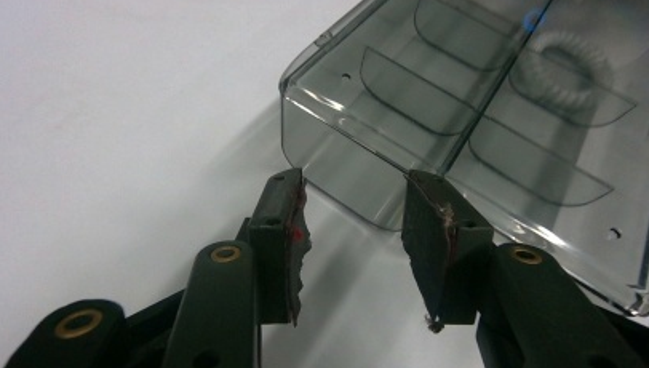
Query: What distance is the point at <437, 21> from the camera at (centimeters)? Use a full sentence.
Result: The range from the camera to the point at <437, 21> is 21.2 cm.
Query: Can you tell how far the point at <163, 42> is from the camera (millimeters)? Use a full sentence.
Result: The point at <163, 42> sits 183 mm from the camera.
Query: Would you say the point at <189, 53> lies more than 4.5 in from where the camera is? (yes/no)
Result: yes
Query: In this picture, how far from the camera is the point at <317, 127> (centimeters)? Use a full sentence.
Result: From where the picture was taken, the point at <317, 127> is about 11.8 cm away.
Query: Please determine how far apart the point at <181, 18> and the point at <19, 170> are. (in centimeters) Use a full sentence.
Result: The vector from the point at <181, 18> to the point at <19, 170> has a length of 11.1 cm.
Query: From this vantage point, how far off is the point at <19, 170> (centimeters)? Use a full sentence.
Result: The point at <19, 170> sits 13.9 cm from the camera.
